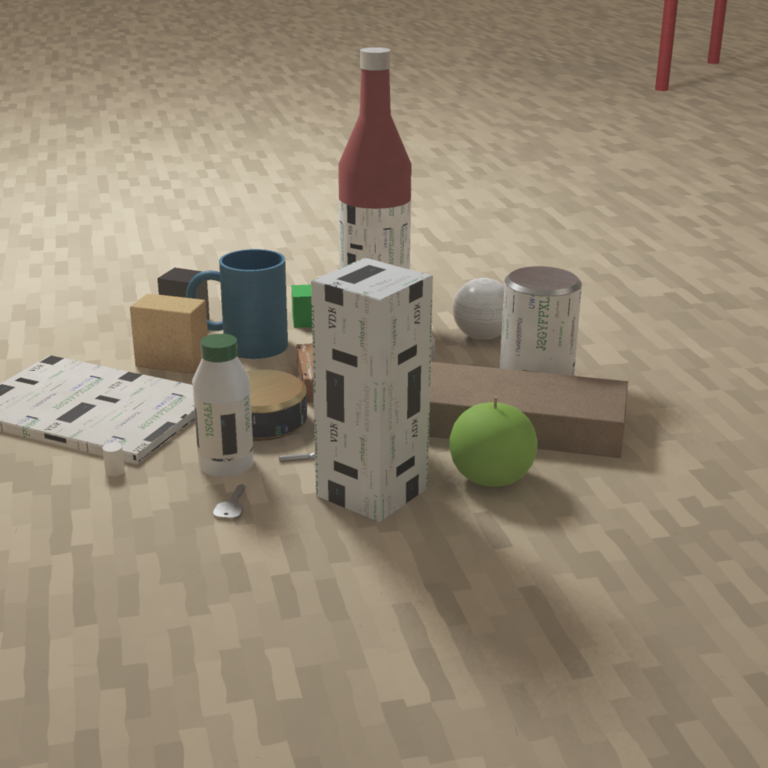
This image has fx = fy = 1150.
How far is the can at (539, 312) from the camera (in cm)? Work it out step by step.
Actual size ≈ 10.4 cm
Edges: (535, 371), (544, 266)
Apparent size = sqrt((544 - 535)^2 + (371 - 266)^2) = 105 px
Depth = focal length * actual size / apparent size = 1150 * 10.4 / 105 = 113.9 cm
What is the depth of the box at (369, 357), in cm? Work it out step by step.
Actual size ≈ 20.4 cm
Edges: (366, 516), (372, 259)
Apparent size = sqrt((372 - 366)^2 + (516 - 259)^2) = 257 px
Depth = focal length * actual size / apparent size = 1150 * 20.4 / 257 = 91.3 cm
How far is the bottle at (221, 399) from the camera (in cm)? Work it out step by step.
Actual size ≈ 12.2 cm
Edges: (218, 333), (226, 476)
Apparent size = sqrt((226 - 218)^2 + (476 - 333)^2) = 143 px
Depth = focal length * actual size / apparent size = 1150 * 12.2 / 143 = 98.1 cm
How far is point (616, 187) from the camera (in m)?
1.791
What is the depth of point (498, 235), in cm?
157.2
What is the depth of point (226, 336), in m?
0.959
